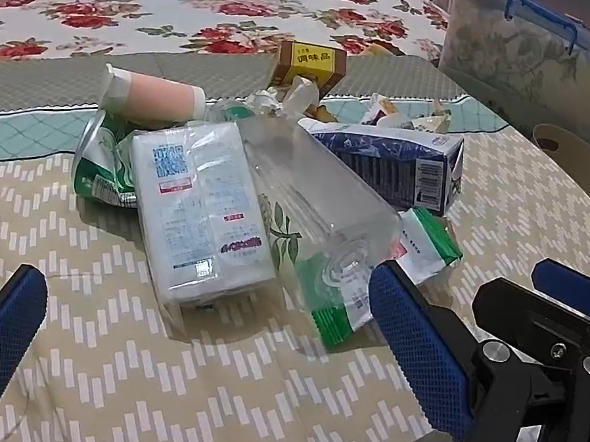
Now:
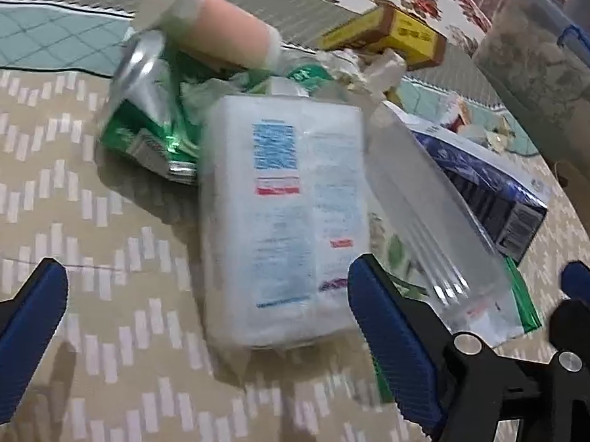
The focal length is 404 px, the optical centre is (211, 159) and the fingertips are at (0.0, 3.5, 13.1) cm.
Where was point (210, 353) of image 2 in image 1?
[164, 321]
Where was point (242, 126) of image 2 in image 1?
[145, 153]
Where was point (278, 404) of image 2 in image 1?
[224, 357]
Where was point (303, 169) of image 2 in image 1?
[193, 171]
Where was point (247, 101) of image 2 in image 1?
[148, 136]
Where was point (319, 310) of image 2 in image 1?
[225, 267]
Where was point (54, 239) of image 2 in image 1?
[50, 261]
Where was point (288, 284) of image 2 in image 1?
[193, 250]
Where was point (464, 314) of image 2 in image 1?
[365, 257]
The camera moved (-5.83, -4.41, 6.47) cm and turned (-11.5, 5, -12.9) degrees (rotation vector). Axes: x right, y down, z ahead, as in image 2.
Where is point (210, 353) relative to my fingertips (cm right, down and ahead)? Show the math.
Match in image 1: (164, 321)
Lens distortion: large, but it mostly cancels out here
With the camera's turn undone = (164, 321) rotated by (11.5, -5, 12.9) degrees = (107, 218)
Shift in y = 218 - 353 = -135 px
Pixels from centre = 218 - 159 = 59 px
Depth = (focal length × move down - pixels from centre × move ahead) / shift = (404 × (-4.41) - 59 × 6.47) / (-135) = (-1781.64 - 381.73) / (-135) = -2163.37 / (-135) = 16.0 cm
Right of the camera ≈ -0.1 cm
Down from the camera ≈ 8.3 cm
Offset = (right, down, depth) - fingertips = (-0.1, 8.3, 16.0) - (0.0, 3.5, 13.1) = (-0.1, 4.8, 2.9) cm
Between the fingers? no
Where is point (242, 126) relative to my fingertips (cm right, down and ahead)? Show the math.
Match in image 1: (145, 153)
Lens distortion: small
With the camera's turn undone = (145, 153) rotated by (11.5, -5, 12.9) degrees = (119, 51)
Shift in x = 119 - 242 = -123 px
Pixels from centre = 119 - 211 = -92 px
Depth = (focal length × move right - pixels from centre × move ahead) / shift = (404 × (-5.83) - (-92) × 6.47) / (-123) = (-2355.32 - (-595.24)) / (-123) = -1760.08 / (-123) = 14.3 cm
Right of the camera = (x - centre x) × depth / focal length = (242 - 211) × 14.3 / 404 = 1.1 cm
Down from the camera = (y - centre y) × depth / focal length = (126 - 159) × 14.3 / 404 = -1.2 cm
Offset = (right, down, depth) - fingertips = (1.1, -1.2, 14.3) - (0.0, 3.5, 13.1) = (1.1, -4.7, 1.2) cm
Between the fingers? no
